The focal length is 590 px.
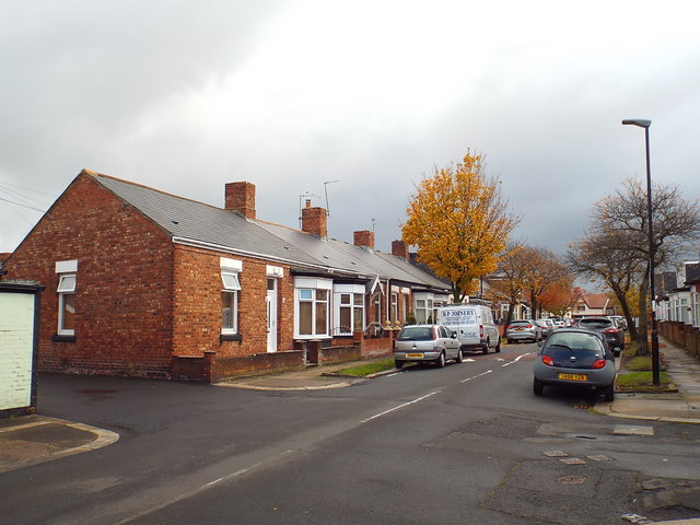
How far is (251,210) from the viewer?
89.6 ft

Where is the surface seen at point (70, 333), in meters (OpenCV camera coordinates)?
(-9.16, 2.31, 19.34)

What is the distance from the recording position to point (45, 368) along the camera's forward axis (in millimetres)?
19578

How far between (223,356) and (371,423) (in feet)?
32.4

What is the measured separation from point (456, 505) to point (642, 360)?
18306 mm

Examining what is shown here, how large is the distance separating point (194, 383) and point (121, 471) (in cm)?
904

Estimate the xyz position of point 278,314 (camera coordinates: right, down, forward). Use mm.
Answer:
(-2686, 1948, 22125)

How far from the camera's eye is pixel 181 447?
332 inches

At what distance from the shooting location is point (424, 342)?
20859 mm

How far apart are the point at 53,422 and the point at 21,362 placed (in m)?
1.36

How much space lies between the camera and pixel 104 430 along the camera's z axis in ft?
32.7

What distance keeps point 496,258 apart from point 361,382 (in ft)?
61.0

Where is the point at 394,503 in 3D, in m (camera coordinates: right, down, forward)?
(0.43, 2.36, 5.78)

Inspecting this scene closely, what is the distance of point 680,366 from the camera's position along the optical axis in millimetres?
20375

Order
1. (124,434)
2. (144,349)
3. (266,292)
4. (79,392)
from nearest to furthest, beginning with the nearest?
(124,434)
(79,392)
(144,349)
(266,292)

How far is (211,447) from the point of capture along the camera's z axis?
8.39 meters

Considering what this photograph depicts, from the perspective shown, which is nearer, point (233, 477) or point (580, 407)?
point (233, 477)

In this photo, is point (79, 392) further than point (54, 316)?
No

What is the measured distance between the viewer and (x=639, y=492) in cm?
620

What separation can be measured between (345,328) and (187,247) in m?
10.2

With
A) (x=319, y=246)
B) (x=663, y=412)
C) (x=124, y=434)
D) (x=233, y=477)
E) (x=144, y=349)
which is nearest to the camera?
(x=233, y=477)

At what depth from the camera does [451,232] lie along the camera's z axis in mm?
32250
